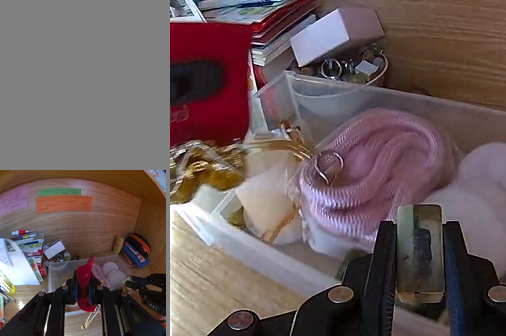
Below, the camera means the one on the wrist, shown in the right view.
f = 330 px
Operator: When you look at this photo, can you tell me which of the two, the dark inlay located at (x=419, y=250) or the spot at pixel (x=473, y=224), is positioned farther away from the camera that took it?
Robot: The spot at pixel (x=473, y=224) is further.
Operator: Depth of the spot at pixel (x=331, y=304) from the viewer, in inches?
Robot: About 3.1 inches.
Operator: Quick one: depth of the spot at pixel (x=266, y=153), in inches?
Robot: Estimated at 8.8 inches.
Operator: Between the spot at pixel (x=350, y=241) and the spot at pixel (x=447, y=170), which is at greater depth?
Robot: The spot at pixel (x=447, y=170) is the farther one.
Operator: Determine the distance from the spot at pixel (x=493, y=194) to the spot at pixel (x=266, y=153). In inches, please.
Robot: Around 5.9 inches.
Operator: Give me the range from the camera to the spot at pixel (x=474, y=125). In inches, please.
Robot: About 8.7 inches from the camera.
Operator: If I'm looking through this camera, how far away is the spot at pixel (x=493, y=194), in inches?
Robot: Looks like 6.6 inches.
